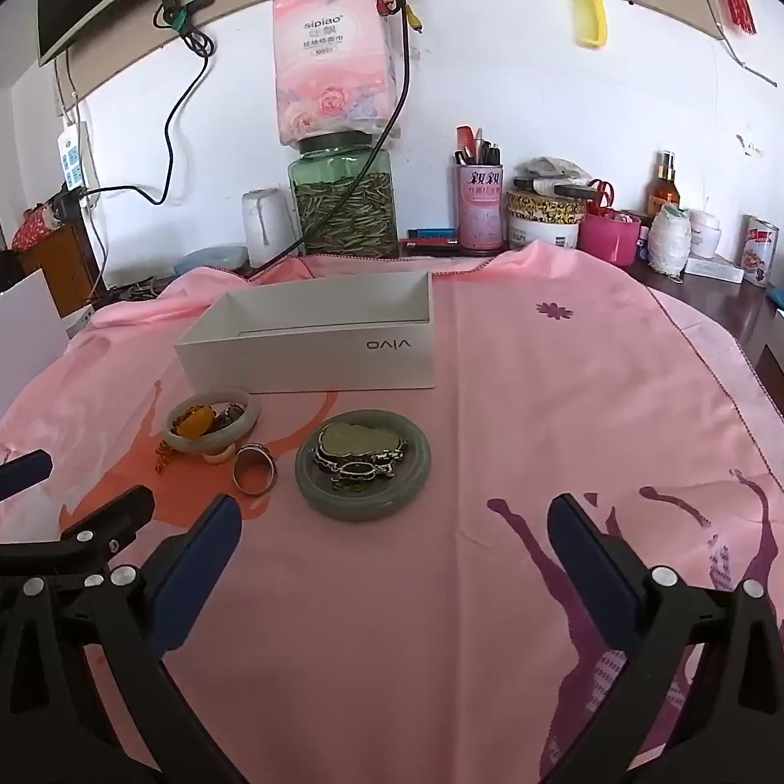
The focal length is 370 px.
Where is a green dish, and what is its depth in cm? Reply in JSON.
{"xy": [388, 496], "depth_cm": 16.8}
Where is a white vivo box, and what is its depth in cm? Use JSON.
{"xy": [341, 333], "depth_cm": 22.1}
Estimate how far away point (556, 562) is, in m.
0.139
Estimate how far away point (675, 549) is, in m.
0.127
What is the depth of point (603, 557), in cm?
7.1
